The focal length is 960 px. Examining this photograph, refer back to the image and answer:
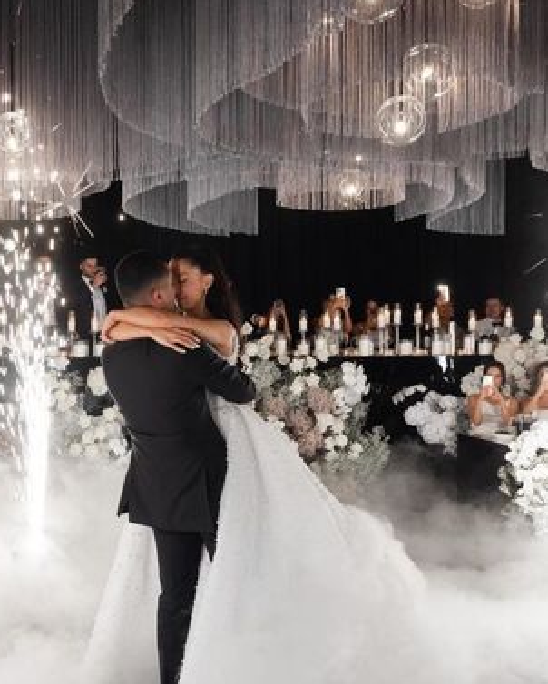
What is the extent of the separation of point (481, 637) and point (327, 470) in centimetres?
279

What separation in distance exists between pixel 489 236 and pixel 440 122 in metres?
5.95

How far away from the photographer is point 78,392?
6.69 metres

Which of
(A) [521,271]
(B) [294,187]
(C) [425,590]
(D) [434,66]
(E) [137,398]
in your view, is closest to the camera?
(E) [137,398]

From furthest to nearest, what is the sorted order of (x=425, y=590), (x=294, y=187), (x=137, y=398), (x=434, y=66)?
(x=294, y=187)
(x=425, y=590)
(x=434, y=66)
(x=137, y=398)

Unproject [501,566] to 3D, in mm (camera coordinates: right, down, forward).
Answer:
(1194, 1180, 4955)

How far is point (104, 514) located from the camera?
19.0ft

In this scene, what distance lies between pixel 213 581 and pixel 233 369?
639mm

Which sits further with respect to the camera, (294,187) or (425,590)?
(294,187)

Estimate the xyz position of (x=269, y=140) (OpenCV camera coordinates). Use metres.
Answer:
(-0.02, -0.88, 4.24)

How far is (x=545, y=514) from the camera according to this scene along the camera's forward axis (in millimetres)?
4923

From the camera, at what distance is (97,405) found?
6168 millimetres

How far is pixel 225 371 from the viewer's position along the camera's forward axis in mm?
2784

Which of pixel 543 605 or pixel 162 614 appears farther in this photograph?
pixel 543 605

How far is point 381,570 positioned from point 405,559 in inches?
15.0

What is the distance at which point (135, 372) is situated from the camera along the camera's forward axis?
2.79 metres

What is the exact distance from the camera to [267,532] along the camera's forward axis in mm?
2938

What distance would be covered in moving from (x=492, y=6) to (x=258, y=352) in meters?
3.22

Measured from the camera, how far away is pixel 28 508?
537 centimetres

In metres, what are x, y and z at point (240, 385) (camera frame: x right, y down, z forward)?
(-0.10, 0.13, 2.81)

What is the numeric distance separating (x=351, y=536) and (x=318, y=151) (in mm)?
1892

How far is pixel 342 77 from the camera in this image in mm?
3560

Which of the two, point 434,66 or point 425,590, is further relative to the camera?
point 425,590
